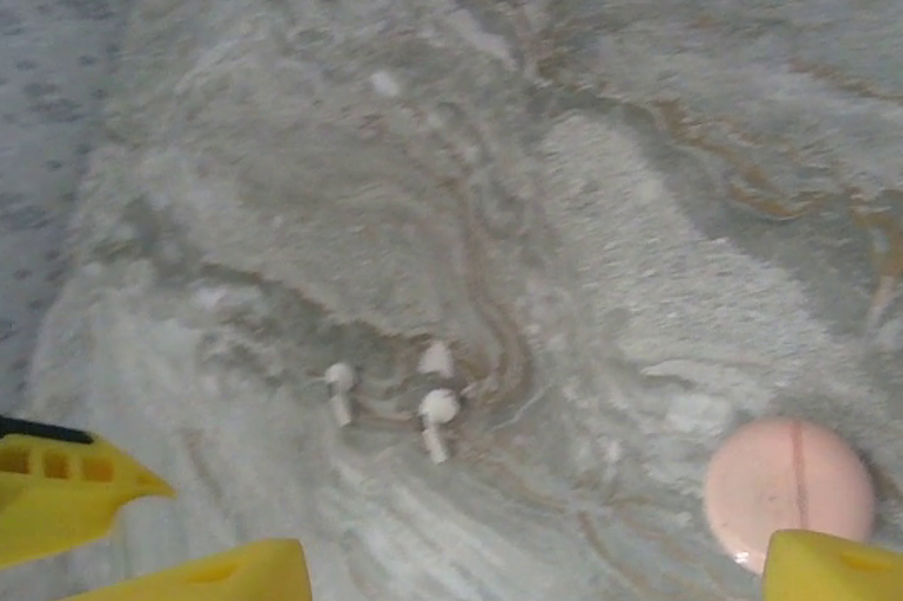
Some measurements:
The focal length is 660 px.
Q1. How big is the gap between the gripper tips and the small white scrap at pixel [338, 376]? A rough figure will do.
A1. 27 cm

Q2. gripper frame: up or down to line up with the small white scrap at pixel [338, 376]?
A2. down

